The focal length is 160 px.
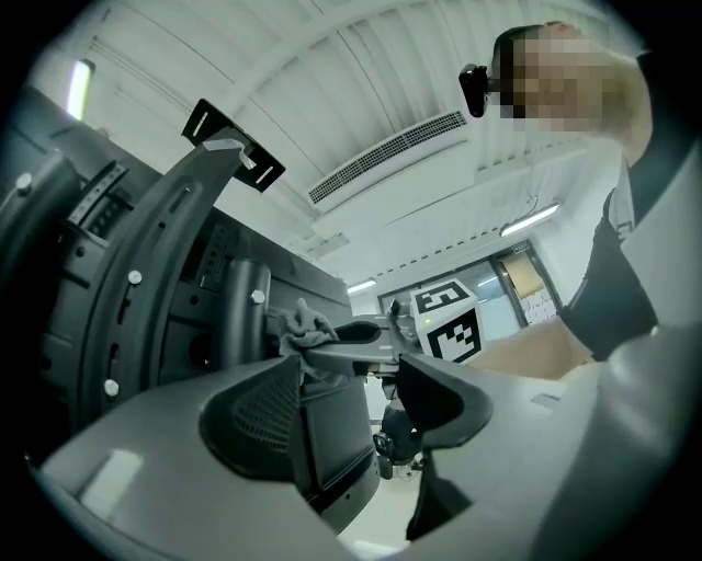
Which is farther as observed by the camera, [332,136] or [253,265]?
[332,136]

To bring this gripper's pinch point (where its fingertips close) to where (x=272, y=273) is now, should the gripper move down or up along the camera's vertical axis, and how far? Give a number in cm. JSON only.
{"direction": "up", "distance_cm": 6.1}

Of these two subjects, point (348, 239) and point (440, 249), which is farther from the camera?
point (440, 249)

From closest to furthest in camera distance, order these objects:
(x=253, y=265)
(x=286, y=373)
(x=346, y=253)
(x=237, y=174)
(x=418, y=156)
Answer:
1. (x=286, y=373)
2. (x=253, y=265)
3. (x=237, y=174)
4. (x=418, y=156)
5. (x=346, y=253)

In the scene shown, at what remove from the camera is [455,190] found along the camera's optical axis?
1359 mm

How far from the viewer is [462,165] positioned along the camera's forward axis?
1.115 metres

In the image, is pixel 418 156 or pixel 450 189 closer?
pixel 418 156

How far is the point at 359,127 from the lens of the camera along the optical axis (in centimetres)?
105.8

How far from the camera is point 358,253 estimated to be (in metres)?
2.711

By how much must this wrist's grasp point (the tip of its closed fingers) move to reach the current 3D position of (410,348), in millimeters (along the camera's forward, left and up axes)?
(37, -51, -17)

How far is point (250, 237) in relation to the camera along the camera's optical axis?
0.339m

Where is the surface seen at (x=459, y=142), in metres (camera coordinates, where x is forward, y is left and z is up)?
(0.953, -0.860, 1.058)

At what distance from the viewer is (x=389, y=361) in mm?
147

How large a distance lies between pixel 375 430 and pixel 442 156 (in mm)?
3918

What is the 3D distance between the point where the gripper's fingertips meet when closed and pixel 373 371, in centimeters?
6.9

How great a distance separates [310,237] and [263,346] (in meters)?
1.685

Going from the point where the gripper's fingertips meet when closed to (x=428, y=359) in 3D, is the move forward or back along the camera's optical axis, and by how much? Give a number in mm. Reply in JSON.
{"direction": "back", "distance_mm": 37}

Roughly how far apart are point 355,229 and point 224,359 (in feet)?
5.644

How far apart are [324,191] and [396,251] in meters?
1.887

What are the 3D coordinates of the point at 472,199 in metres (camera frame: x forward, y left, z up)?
(1.871, -1.691, 1.066)

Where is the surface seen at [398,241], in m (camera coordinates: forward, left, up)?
(2.578, -0.783, 0.567)

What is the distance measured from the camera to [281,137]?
1028mm

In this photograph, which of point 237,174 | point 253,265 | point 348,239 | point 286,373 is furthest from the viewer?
point 348,239

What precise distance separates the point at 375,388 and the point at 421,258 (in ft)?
8.789

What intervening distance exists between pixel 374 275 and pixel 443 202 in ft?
7.226

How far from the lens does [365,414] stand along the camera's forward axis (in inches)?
16.43

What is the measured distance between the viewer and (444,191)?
137.1 cm
